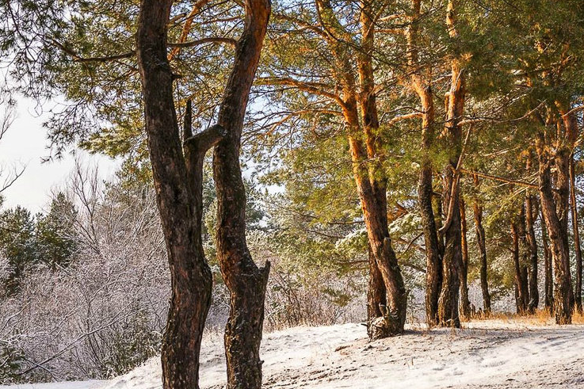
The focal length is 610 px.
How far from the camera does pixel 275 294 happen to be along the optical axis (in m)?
24.1

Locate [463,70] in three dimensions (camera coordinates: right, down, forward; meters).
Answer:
(2.40, -1.73, 8.42)

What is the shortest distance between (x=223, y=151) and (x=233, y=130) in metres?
0.24

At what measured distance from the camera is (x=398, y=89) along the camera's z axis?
42.5 ft

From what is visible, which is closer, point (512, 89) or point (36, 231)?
point (512, 89)

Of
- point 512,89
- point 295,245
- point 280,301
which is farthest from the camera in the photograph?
point 280,301

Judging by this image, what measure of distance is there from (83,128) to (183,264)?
12.6 ft

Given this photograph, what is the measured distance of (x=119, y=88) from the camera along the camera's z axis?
807cm

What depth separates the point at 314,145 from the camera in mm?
11746

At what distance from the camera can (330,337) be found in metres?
11.8

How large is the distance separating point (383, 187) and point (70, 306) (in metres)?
11.2

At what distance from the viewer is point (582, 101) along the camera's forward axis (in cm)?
1339

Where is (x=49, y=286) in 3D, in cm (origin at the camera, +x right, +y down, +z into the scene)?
(-755, 289, 1932)

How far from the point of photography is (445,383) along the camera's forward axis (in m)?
6.26

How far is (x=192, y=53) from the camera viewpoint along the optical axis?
8.62 meters

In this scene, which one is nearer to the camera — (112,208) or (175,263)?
(175,263)

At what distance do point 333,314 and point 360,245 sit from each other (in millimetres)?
4304

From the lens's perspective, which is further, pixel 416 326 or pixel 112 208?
pixel 112 208

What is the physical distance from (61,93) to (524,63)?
6.42 meters

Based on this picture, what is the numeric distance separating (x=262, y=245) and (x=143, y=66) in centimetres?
1581

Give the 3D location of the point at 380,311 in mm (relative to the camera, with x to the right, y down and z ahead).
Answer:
(1613, 2129, 10828)

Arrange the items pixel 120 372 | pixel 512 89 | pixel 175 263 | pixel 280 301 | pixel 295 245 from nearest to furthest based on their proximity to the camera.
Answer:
pixel 175 263, pixel 512 89, pixel 120 372, pixel 295 245, pixel 280 301

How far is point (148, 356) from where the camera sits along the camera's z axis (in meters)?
15.9
